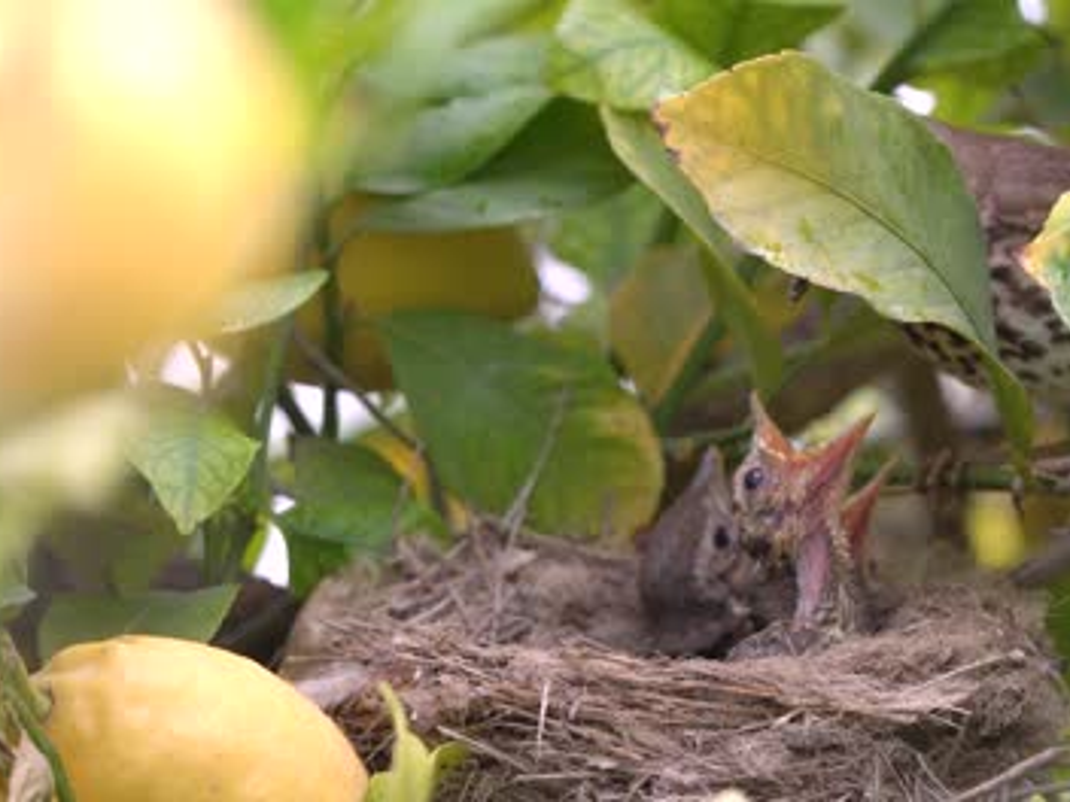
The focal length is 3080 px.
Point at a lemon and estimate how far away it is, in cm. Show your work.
Location: (414, 287)
Opposite edges: (296, 323), (527, 250)
Apparent size = √((527 − 296)² + (323 − 250)²) = 242 px
True size ≈ 5.4 cm
Depth = focal length × true size / apparent size = 3080 × 5.4 / 242 = 68.7 cm
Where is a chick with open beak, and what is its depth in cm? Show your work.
Location: (804, 508)
Opposite edges: (755, 396), (813, 621)
Apparent size = √((813 − 755)² + (621 − 396)²) = 232 px
True size ≈ 5.5 cm
Depth = focal length × true size / apparent size = 3080 × 5.5 / 232 = 73.0 cm
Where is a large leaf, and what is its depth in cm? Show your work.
Location: (840, 195)
Opposite edges: (703, 83), (1028, 417)
Apparent size = √((1028 − 703)² + (417 − 83)²) = 466 px
True size ≈ 8.4 cm
Depth = focal length × true size / apparent size = 3080 × 8.4 / 466 = 55.5 cm
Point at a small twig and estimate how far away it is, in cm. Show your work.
Location: (536, 469)
Opposite edges: (506, 545), (569, 387)
Apparent size = √((569 − 506)² + (545 − 387)²) = 170 px
True size ≈ 3.9 cm
Depth = focal length × true size / apparent size = 3080 × 3.9 / 170 = 70.7 cm
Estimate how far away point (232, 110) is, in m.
0.313
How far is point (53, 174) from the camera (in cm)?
31.2
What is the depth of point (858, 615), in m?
0.711
